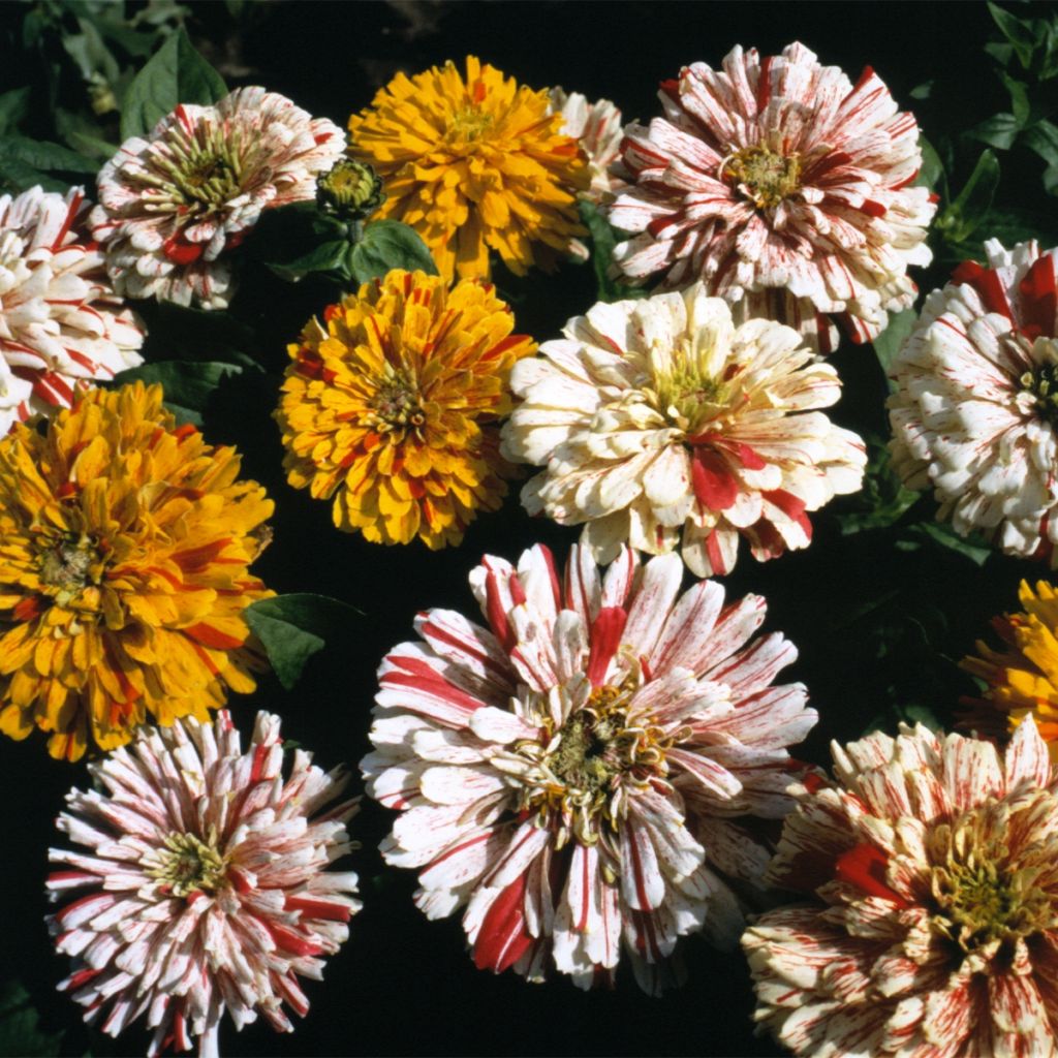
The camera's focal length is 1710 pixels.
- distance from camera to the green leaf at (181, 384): 438 mm.
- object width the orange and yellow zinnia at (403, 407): 62 mm.
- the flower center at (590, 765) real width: 29 mm.
